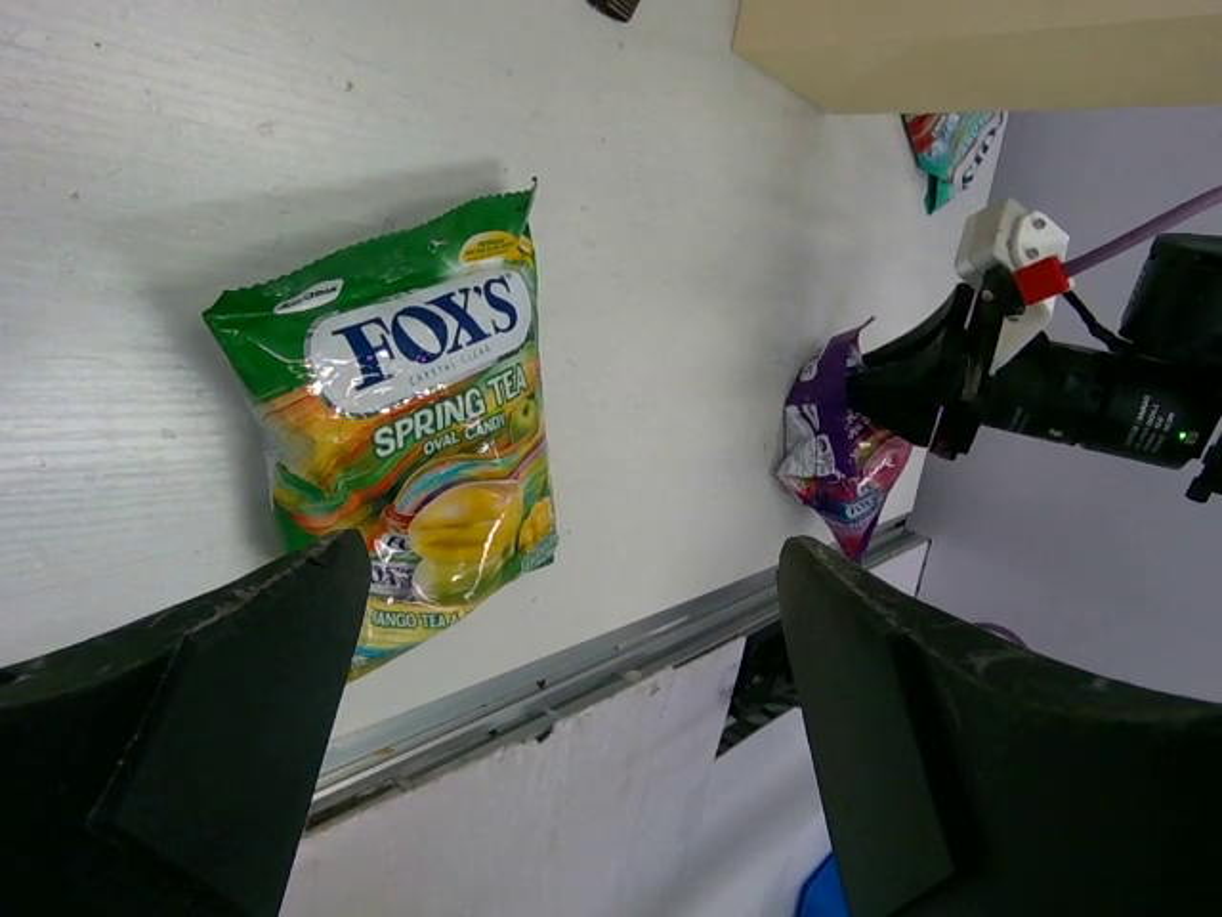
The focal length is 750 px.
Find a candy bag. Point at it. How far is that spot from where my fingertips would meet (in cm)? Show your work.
Where the fingertips would meet: at (569, 550), depth ≈ 14.9 cm
Candy bag: at (384, 362), depth ≈ 23.5 cm
Ahead = object depth − fingertip depth = 23.5 − 14.9 = 8.6 cm
Right of the fingertips ≈ -6.1 cm
Down from the fingertips ≈ -4.9 cm
Straight-line distance = √(ahead² + right² + down²) = √(8.6² + (-6.1)² + (-4.9)²) = 11.6 cm
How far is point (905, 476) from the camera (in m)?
0.742
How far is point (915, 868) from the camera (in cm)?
8.5
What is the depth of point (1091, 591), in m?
0.746
